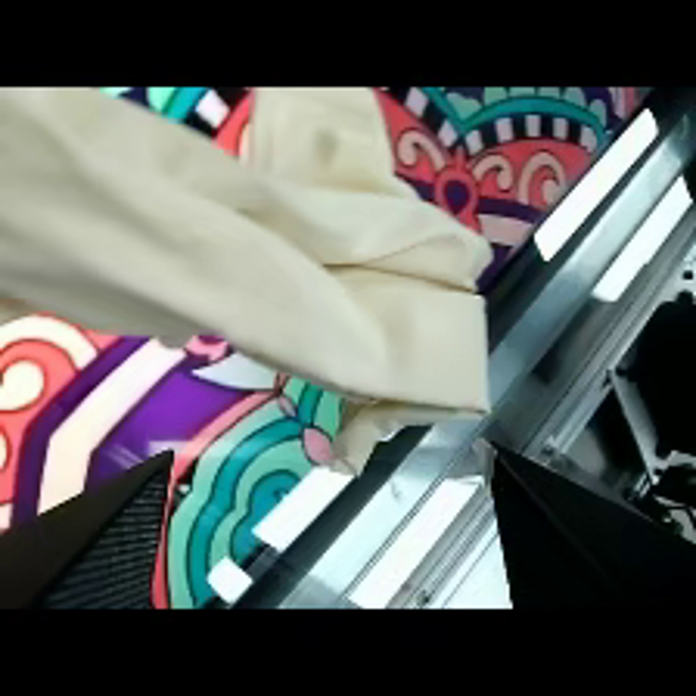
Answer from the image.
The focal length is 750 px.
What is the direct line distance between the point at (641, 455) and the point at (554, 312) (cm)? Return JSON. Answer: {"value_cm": 17.7}
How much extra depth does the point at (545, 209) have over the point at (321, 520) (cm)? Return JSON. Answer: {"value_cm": 10.8}
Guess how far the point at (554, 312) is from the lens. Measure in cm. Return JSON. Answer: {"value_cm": 60.0}
